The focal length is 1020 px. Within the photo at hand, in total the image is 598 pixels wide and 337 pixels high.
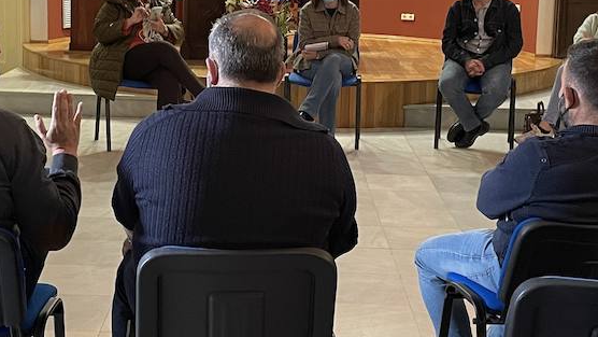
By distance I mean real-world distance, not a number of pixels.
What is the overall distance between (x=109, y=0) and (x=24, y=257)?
3532 millimetres

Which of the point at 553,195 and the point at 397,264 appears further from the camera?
the point at 397,264

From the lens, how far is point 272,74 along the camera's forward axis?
97.3 inches

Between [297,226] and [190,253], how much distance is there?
305 millimetres

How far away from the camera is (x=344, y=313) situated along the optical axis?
3.82 meters

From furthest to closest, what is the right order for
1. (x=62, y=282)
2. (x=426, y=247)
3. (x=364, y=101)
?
(x=364, y=101)
(x=62, y=282)
(x=426, y=247)

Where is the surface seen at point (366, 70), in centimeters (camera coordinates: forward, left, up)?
(751, -49, 73)

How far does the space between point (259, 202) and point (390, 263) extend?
2.16 meters

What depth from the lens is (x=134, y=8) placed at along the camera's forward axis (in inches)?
235

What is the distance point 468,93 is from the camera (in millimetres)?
6491

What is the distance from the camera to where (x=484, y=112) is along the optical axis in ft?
21.2

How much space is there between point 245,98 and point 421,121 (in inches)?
193

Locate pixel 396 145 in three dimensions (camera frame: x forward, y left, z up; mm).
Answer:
(6601, -622, 151)

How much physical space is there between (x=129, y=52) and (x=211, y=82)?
3.34 meters

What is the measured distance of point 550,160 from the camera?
8.16ft

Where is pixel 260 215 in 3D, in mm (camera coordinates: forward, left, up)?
(2316, 88, -105)

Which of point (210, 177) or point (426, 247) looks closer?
point (210, 177)

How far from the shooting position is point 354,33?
6.44 meters

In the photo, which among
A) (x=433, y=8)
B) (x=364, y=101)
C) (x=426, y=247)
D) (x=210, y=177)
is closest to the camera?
(x=210, y=177)

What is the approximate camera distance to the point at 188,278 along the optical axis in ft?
7.16

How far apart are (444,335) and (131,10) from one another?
3667mm

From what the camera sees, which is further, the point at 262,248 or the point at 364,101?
the point at 364,101

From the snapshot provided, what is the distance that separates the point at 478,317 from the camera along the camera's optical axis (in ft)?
9.08
